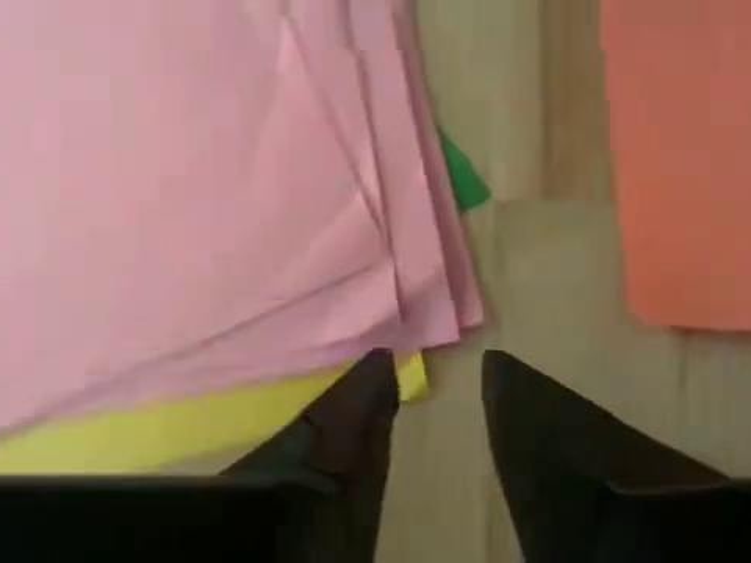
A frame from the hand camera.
- What's the forward offset of the yellow sheet at pixel (182, 430) from the fingertips along the tool axis in inches?
- 1.0in.
- Side offset from my fingertips to the yellow sheet at pixel (182, 430) in inches?
- Left 2.8in.
- Up or down from the gripper's aim in the wrist cam: how far to the yellow sheet at pixel (182, 430) in inches?
- Down 1.3in.
